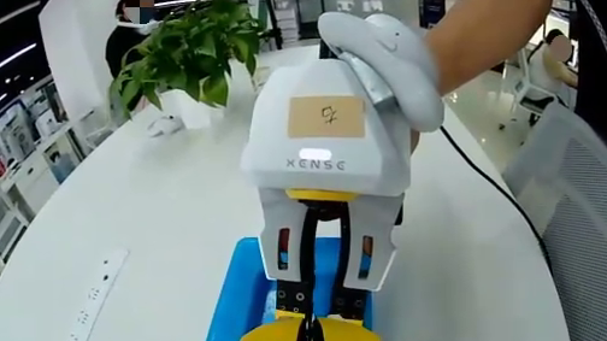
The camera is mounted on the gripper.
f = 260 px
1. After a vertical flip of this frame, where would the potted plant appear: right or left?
left
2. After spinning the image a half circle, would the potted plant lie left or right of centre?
right
